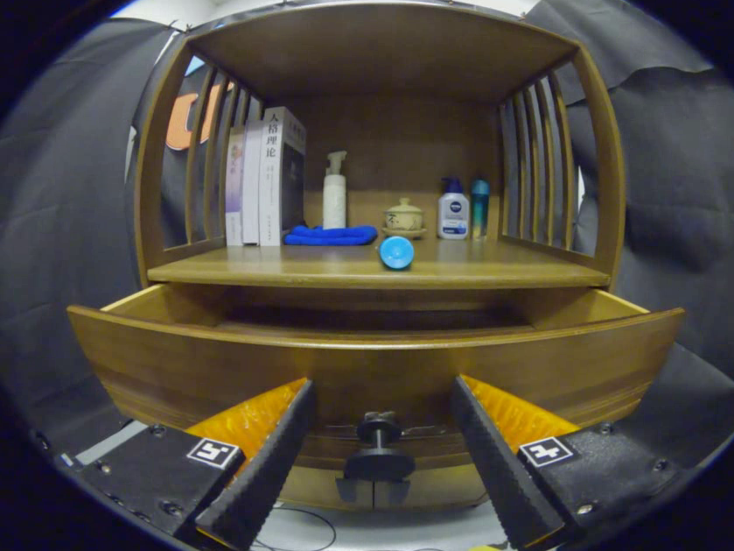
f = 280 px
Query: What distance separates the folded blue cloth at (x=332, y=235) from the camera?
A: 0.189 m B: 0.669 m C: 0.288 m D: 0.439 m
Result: D
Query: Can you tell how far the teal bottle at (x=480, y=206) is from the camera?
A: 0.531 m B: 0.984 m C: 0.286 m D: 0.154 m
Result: A
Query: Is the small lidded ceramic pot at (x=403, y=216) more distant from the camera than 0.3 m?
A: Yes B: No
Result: A
